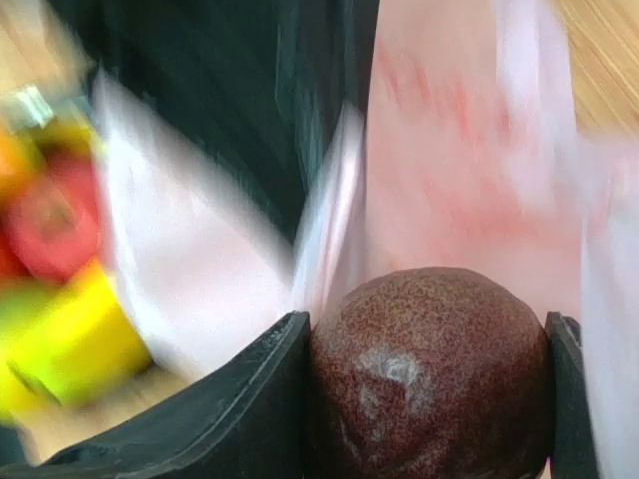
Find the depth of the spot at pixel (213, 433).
8.8 centimetres
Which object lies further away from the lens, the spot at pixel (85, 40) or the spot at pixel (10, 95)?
The spot at pixel (10, 95)
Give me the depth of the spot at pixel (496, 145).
33.1 centimetres
